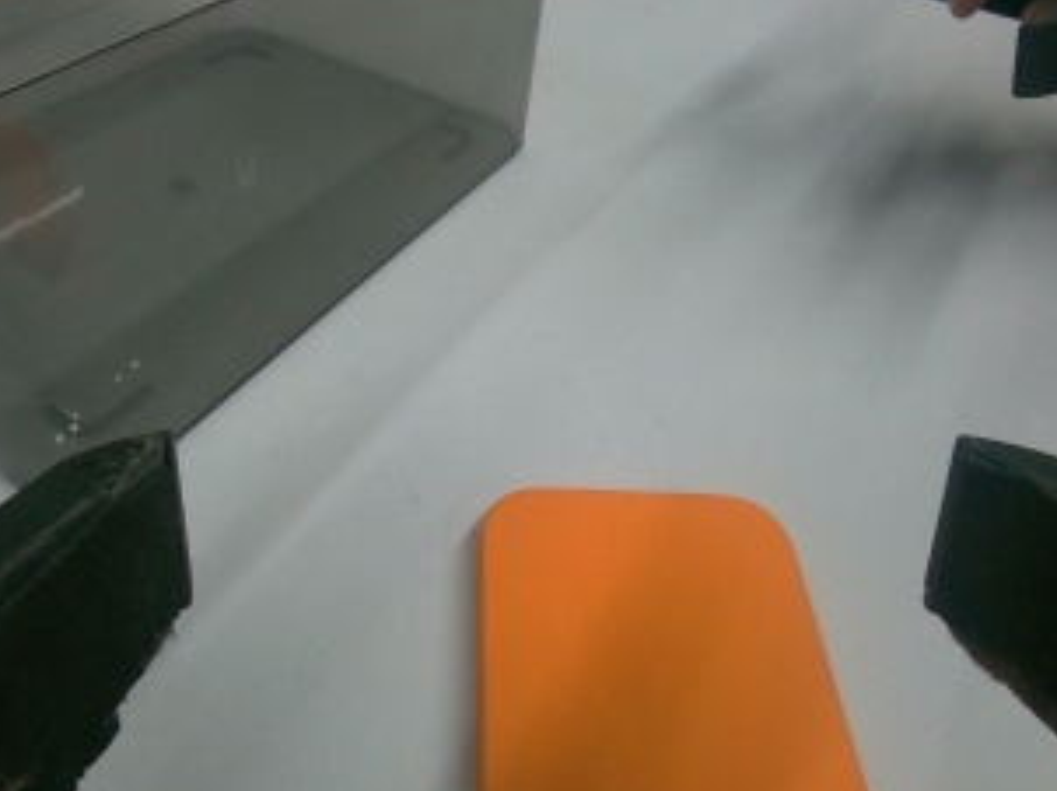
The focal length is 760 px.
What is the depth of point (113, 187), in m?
0.145
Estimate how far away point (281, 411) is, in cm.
20.9
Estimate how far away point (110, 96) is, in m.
0.135
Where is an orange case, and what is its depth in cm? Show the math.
Location: (663, 719)
Edges: (484, 659), (824, 659)
Apparent size = 824 − 484 = 340 px
True size ≈ 7.3 cm
Distance = focal length × true size ÷ apparent size = 760 × 7.3 ÷ 340 = 16.3 cm
